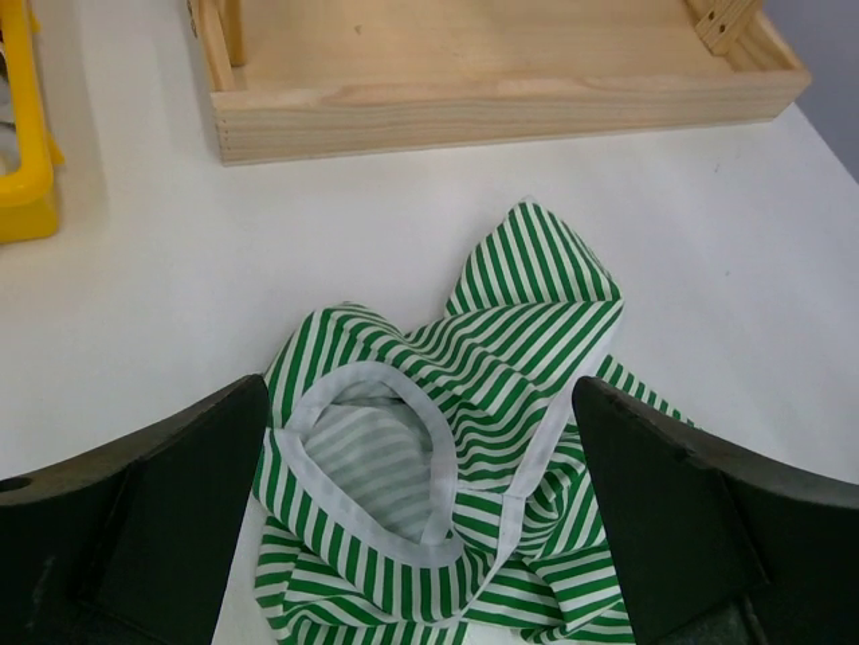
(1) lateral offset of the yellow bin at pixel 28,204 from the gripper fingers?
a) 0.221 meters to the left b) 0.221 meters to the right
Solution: a)
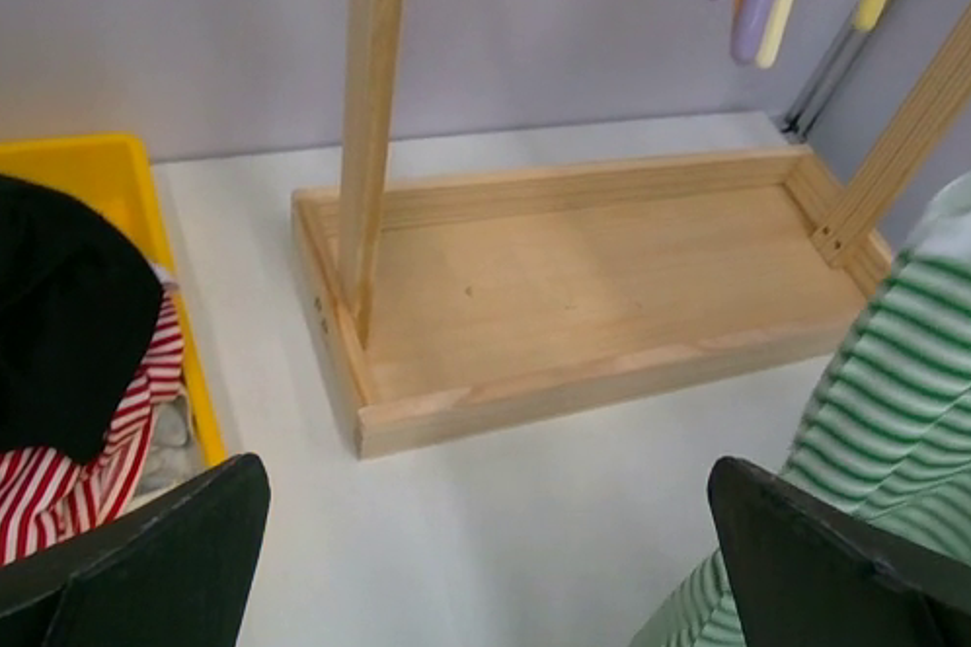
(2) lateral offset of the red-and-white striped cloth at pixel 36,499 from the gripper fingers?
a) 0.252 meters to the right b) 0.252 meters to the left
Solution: b)
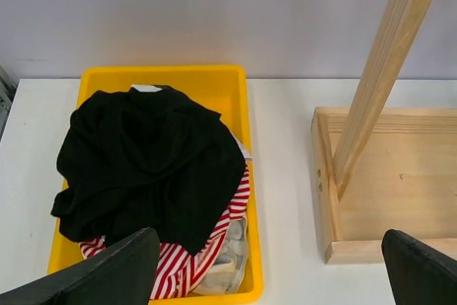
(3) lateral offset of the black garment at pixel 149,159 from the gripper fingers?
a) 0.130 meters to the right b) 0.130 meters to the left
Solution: b)
